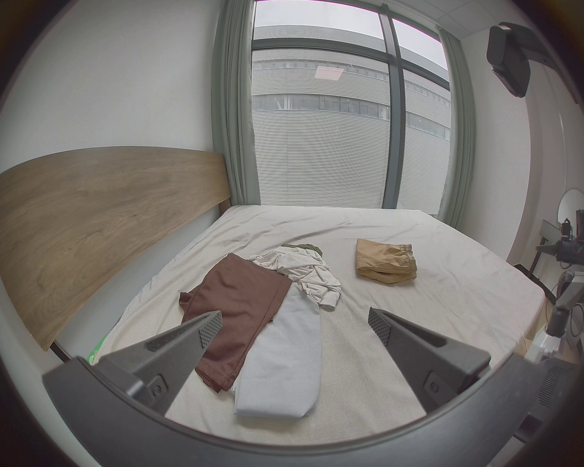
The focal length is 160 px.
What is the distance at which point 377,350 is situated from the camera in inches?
11.00

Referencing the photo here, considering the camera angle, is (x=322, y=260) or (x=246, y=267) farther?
(x=322, y=260)

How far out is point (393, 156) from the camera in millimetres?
1308

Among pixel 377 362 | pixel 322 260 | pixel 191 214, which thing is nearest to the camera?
pixel 377 362

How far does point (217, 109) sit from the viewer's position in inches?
39.90

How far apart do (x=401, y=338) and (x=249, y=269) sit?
45.4cm

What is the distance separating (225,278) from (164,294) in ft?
0.698

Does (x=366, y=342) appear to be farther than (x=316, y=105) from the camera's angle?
No

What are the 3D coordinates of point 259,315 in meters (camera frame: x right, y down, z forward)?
(-0.074, 0.188, 0.333)

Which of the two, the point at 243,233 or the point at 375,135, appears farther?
the point at 375,135

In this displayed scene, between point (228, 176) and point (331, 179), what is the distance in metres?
0.951

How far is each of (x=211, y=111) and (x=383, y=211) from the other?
174.9 cm

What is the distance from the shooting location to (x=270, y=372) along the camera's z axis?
8.85 inches

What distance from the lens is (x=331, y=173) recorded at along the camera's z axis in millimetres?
1429

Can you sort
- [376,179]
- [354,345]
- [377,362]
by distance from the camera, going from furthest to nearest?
[376,179] → [354,345] → [377,362]

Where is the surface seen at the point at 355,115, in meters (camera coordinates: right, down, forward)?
(0.600, -1.123, 1.218)

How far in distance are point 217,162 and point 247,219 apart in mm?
525

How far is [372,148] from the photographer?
134.4cm

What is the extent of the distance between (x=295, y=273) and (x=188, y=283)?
34.6 cm

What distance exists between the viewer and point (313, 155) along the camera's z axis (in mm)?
1362

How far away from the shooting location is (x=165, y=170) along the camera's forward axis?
0.556 meters

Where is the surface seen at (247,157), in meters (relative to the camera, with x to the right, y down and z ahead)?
(-0.368, -0.632, 1.198)

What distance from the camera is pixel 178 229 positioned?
0.690 meters
